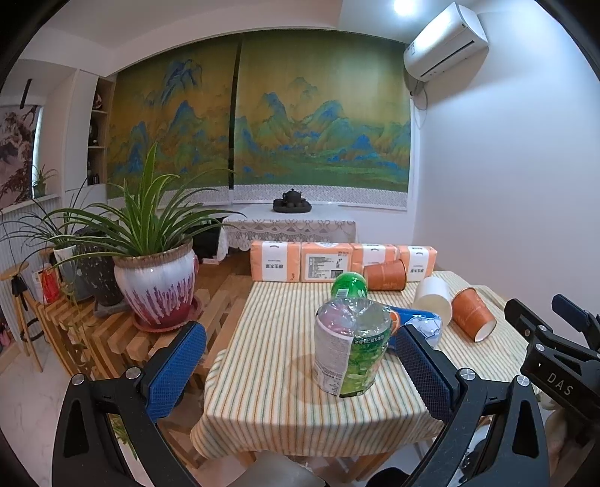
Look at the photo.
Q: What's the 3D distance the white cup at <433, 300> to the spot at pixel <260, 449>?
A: Around 0.336 m.
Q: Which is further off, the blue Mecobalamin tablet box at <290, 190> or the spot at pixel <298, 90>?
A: Not in the image.
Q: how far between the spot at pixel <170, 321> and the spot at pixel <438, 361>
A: Around 0.403 m.
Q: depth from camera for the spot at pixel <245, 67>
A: Around 1.413 m.
